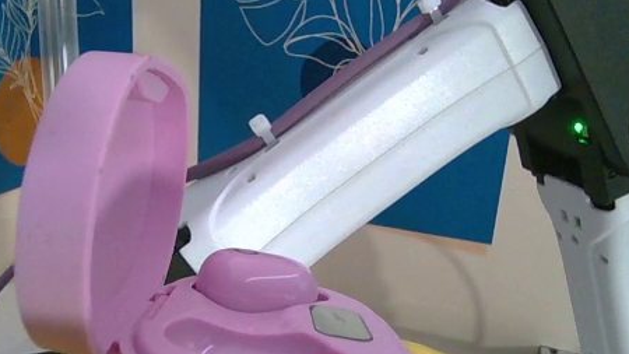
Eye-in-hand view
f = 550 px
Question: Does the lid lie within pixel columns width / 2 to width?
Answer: no

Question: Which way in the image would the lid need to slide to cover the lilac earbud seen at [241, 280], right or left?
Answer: right

